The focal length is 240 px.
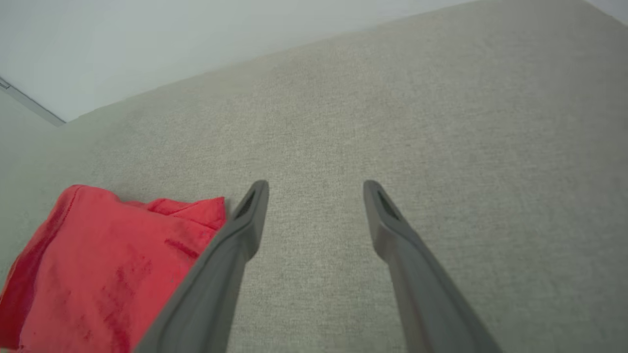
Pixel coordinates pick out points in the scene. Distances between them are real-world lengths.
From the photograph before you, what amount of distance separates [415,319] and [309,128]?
8.44 inches

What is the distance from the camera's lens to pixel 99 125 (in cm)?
44.6

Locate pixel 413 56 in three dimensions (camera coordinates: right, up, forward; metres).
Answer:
(0.119, 0.139, 0.280)

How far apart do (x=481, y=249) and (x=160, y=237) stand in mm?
234

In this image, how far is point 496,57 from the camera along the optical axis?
24.4 cm

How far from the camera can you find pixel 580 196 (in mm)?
154

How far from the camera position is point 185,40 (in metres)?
0.583

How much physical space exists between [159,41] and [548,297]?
0.804 meters

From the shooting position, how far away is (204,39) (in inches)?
22.78

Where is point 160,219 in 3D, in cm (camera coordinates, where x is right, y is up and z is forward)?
(-12.7, -3.9, 19.6)

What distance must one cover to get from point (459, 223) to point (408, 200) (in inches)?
1.46

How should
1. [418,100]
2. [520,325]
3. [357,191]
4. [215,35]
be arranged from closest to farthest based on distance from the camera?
[520,325] < [357,191] < [418,100] < [215,35]

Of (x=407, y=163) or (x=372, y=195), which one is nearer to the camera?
(x=372, y=195)

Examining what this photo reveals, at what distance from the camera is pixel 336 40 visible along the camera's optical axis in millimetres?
373

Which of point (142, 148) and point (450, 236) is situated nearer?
point (450, 236)

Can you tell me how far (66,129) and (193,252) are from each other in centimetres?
58.1

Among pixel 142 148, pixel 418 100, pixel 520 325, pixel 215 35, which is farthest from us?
pixel 215 35

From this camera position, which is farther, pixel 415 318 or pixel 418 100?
pixel 418 100

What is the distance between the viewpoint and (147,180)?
0.285 meters

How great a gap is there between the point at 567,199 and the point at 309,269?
18.6 centimetres

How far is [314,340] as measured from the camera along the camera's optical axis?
0.514 ft

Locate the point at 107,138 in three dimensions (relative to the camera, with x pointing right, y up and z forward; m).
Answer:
(-0.341, 0.057, 0.387)

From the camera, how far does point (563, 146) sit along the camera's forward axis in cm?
17.4
